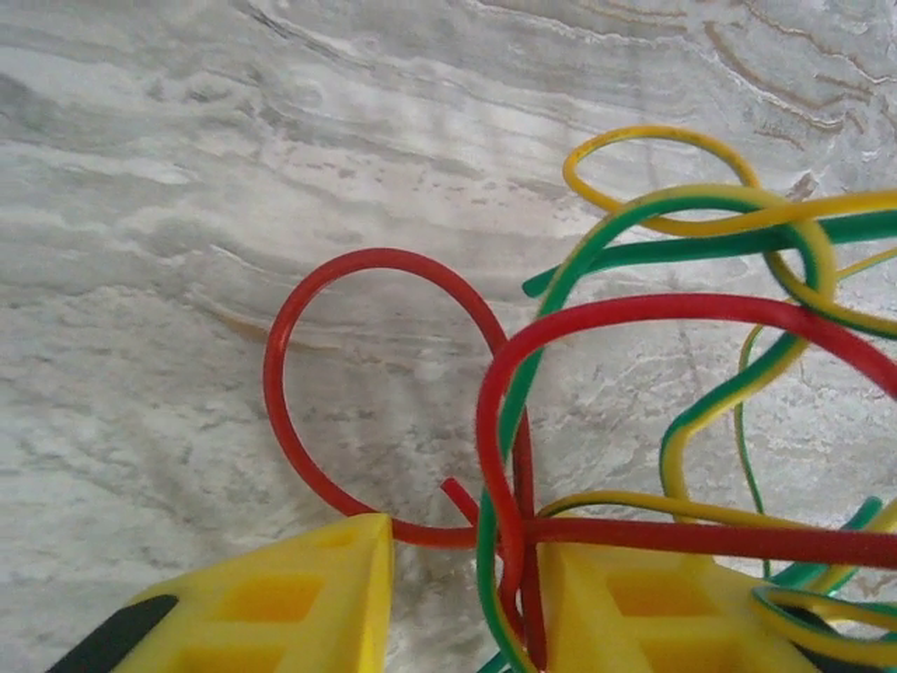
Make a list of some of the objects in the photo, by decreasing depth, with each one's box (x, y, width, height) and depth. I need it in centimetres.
1. red wire: [263, 248, 275, 387]; 10.1 cm
2. green wire: [477, 195, 340, 478]; 8.5 cm
3. red wire: [477, 294, 420, 275]; 5.7 cm

